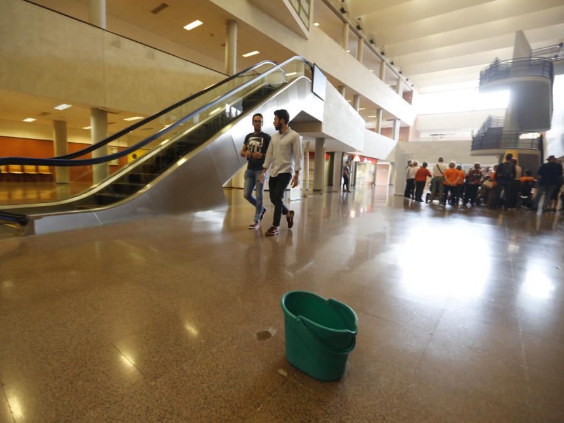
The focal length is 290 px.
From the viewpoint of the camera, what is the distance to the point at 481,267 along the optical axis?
10.5 ft

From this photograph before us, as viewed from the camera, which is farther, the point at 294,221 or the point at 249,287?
the point at 294,221

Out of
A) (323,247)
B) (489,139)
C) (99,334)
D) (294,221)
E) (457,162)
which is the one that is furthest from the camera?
(457,162)

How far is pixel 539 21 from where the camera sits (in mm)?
21809

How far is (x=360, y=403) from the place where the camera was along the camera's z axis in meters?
1.22

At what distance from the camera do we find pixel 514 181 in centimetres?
987

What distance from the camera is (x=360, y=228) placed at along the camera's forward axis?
5.25 metres

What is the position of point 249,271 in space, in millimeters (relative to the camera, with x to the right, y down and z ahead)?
(-307, 560, 2724)

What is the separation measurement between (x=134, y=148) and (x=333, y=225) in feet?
13.0

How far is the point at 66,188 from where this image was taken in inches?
209

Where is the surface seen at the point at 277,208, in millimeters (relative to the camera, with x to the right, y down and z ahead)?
(-72, -36, 4308)

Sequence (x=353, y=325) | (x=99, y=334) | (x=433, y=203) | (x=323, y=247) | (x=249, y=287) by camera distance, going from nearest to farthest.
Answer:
(x=353, y=325), (x=99, y=334), (x=249, y=287), (x=323, y=247), (x=433, y=203)

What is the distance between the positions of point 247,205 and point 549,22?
27.9 metres

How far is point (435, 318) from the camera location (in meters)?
1.97

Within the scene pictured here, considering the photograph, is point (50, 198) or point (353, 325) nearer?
point (353, 325)

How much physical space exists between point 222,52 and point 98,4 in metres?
8.77

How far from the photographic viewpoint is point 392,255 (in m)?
3.51

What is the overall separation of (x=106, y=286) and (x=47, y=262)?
3.28ft

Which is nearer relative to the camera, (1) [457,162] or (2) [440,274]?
(2) [440,274]

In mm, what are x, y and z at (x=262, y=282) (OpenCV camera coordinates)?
(-165, 602, 2463)

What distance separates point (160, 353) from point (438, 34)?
31364 millimetres

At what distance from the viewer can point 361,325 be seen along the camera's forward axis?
1.85m

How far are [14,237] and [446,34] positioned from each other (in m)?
31.1
